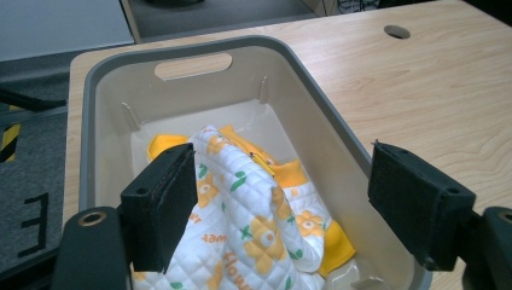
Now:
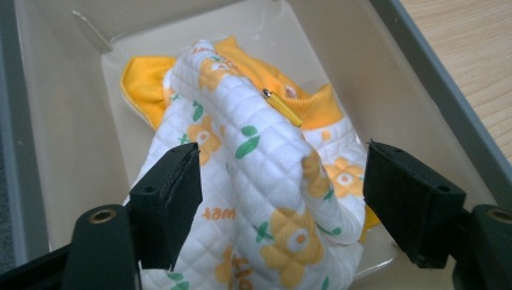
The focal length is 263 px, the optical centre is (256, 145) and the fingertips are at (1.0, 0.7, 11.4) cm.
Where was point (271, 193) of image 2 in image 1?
[252, 207]
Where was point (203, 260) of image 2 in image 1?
[200, 272]
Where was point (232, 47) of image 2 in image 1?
[230, 132]
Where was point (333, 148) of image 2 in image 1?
[301, 203]
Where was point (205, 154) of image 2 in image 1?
[206, 200]
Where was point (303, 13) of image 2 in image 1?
[281, 113]
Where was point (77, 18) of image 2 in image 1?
[124, 107]
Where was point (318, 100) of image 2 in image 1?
[289, 168]
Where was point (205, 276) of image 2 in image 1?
[200, 286]
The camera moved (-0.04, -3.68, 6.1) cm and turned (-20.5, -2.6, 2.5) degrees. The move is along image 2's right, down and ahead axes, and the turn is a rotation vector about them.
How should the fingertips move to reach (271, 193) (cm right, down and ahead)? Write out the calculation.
Match in image 1: (252, 207)
Lens distortion: small
Without the rotation = (252, 207) rotated by (20.5, 2.6, -2.5) degrees = (265, 111)
Parallax in y = 111 − 193 = -82 px
Pixels from centre = 111 − 145 = -34 px
Depth = (focal length × move down − pixels from centre × move ahead) / parallax = (263 × (-3.68) − (-34) × 6.1) / (-82) = (-967.84 − (-207.4)) / (-82) = -760.44 / (-82) = 9.3 cm
Right of the camera = (x − centre x) × depth / focal length = (271 − 256) × 9.3 / 263 = 0.5 cm
Down from the camera = (y − centre y) × depth / focal length = (193 − 145) × 9.3 / 263 = 1.7 cm
From the fingertips = (right, down, depth) − fingertips = (0.5, 1.7, 9.3) − (1.0, 0.7, 11.4) = (-0.5, 1.0, -2.1) cm
Between the fingers? yes
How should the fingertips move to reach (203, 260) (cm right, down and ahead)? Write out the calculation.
Match in image 1: (200, 272)
Lens distortion: small
Without the rotation = (200, 272) rotated by (20.5, 2.6, -2.5) degrees = (220, 171)
Parallax in y = 171 − 260 = -89 px
Pixels from centre = 171 − 145 = 26 px
Depth = (focal length × move down − pixels from centre × move ahead) / parallax = (263 × (-3.68) − 26 × 6.1) / (-89) = (-967.84 − 158.6) / (-89) = -1126.44 / (-89) = 12.7 cm
Right of the camera = (x − centre x) × depth / focal length = (203 − 256) × 12.7 / 263 = -2.6 cm
Down from the camera = (y − centre y) × depth / focal length = (260 − 145) × 12.7 / 263 = 5.6 cm
From the fingertips = (right, down, depth) − fingertips = (-2.6, 5.6, 12.7) − (1.0, 0.7, 11.4) = (-3.6, 4.9, 1.3) cm
Between the fingers? no
